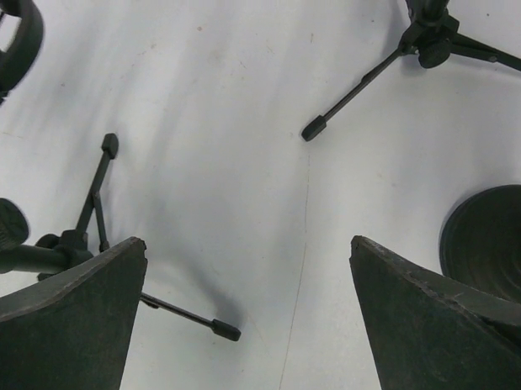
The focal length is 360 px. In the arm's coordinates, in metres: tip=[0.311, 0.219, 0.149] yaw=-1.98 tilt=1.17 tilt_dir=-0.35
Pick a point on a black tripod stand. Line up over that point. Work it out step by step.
Black tripod stand: at (433, 39)
Spot straight below the gripper: (272, 274)
Error right in the image ≈ 0.128 m
Error up in the image ≈ 0.170 m
Image right, in the arm's axes = (cos(yaw), sin(yaw)) = (cos(-1.98), sin(-1.98)) = (-0.398, -0.917)
Image up, in the arm's axes = (-sin(yaw), cos(yaw)) = (0.917, -0.398)
Move = error right · image right + error up · image up = 0.128 · (-0.398, -0.917) + 0.170 · (0.917, -0.398) = (0.105, -0.185) m
New position = tip + move = (0.311, 0.219) + (0.105, -0.185) = (0.416, 0.034) m
Length of the move = √(0.105² + (-0.185)²) = 0.213 m
Lined up to begin with (within 0.02 m)? 0.213 ≥ 0.02, so no
